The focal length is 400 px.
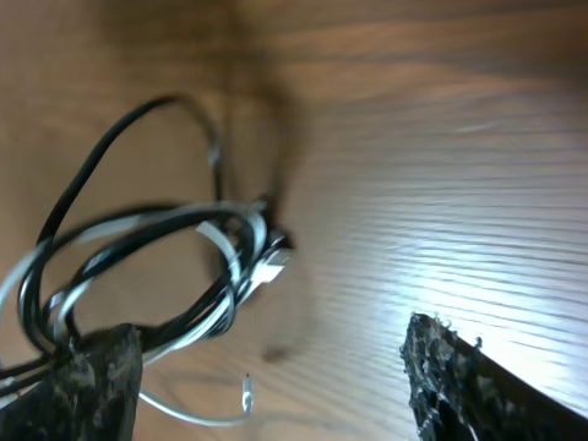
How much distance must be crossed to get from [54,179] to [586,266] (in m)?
0.389

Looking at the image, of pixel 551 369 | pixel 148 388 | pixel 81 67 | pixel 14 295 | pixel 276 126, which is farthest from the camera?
pixel 14 295

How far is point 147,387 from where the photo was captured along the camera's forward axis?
14.24 inches

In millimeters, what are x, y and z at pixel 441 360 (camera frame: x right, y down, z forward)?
(30, 29, 84)

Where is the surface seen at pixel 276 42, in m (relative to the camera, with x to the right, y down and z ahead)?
(-0.009, -0.084, 0.187)

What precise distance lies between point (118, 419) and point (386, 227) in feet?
0.443

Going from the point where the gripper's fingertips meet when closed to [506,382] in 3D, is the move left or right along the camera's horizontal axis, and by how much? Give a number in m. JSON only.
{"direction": "right", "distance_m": 0.046}

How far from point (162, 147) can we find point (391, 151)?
0.153m

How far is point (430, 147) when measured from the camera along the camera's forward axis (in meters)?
0.163

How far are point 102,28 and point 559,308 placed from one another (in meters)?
0.296

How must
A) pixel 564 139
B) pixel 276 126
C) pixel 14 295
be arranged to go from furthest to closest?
pixel 14 295, pixel 276 126, pixel 564 139

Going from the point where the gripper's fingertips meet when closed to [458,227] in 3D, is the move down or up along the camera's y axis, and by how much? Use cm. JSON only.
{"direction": "up", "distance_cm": 3.2}

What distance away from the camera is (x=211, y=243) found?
0.252m

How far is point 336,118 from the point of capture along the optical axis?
0.594 ft

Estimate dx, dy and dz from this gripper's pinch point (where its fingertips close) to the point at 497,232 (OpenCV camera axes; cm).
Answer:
(8.5, -3.0, 6.3)

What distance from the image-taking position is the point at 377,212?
0.600 ft

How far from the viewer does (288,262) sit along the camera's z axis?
0.220 m

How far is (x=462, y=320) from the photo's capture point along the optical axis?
175 mm

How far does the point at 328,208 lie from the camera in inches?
7.75

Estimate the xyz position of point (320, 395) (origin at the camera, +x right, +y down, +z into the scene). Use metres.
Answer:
(0.015, 0.103, 0.236)

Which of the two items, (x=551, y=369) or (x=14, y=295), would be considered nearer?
(x=551, y=369)

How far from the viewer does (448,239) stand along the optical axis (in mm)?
169

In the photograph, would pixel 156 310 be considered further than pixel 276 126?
Yes

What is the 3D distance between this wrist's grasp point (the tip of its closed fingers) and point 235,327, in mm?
175

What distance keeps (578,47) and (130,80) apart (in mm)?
235

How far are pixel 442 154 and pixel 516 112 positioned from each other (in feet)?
0.093

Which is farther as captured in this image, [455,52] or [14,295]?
[14,295]
